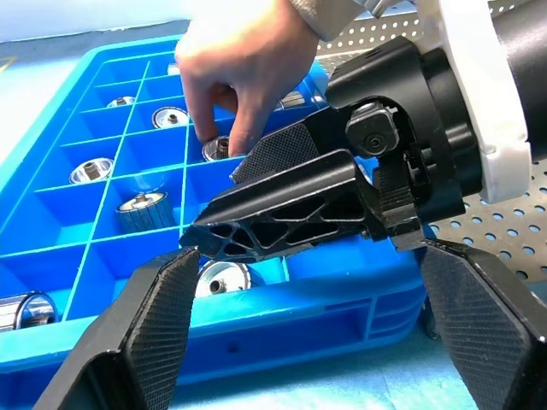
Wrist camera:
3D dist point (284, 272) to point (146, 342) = 10.3 cm
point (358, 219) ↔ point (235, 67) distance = 13.1 cm
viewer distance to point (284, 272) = 16.5 cm
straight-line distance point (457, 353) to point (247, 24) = 17.2 cm
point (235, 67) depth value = 18.8 cm
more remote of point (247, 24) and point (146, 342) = point (247, 24)
